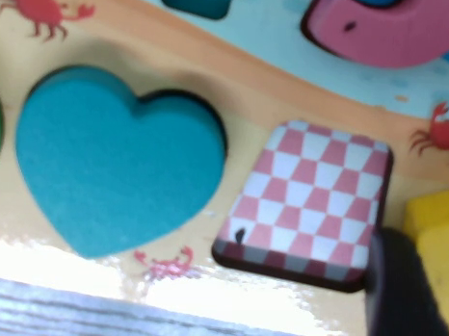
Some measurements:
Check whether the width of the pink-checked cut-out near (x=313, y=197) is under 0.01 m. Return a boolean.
False
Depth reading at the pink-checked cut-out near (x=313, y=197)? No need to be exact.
~0.11 m
